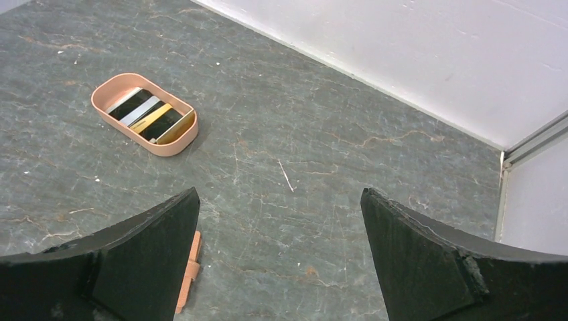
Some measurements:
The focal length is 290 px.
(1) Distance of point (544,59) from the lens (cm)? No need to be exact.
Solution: Looks like 49 cm.
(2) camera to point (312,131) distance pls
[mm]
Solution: Approximately 576 mm.
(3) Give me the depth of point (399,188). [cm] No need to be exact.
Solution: 53 cm.
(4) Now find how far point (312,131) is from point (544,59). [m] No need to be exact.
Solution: About 0.41 m apart.
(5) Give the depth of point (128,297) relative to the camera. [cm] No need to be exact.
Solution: Somewhere near 8 cm.
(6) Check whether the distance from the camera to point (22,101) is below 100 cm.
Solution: Yes
